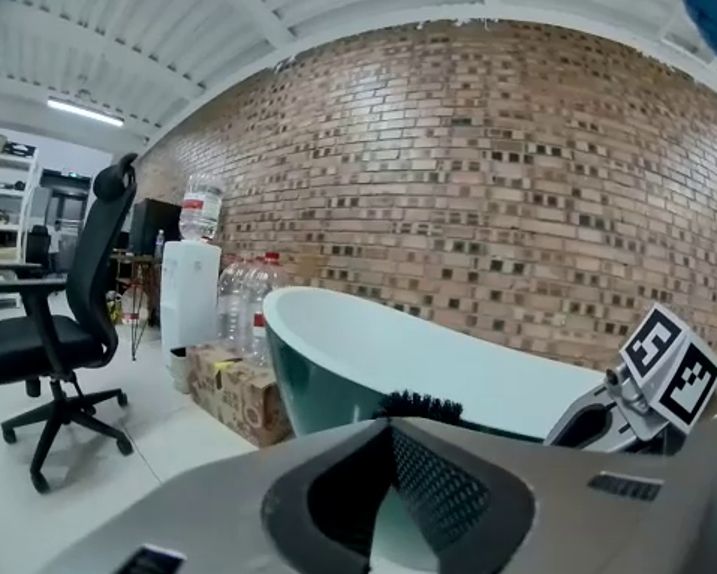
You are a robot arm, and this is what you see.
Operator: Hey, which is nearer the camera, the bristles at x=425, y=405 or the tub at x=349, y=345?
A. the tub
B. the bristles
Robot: B. the bristles
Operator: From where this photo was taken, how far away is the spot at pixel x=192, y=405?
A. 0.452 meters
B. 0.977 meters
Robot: B. 0.977 meters
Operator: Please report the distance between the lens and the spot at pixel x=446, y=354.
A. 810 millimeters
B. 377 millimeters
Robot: A. 810 millimeters
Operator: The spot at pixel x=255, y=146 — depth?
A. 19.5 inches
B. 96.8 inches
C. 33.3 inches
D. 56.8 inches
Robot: D. 56.8 inches
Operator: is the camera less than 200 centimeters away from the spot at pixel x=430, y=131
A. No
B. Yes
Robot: B. Yes
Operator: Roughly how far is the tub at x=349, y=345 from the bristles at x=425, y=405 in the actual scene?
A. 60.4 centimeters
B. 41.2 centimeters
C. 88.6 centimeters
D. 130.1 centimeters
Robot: A. 60.4 centimeters
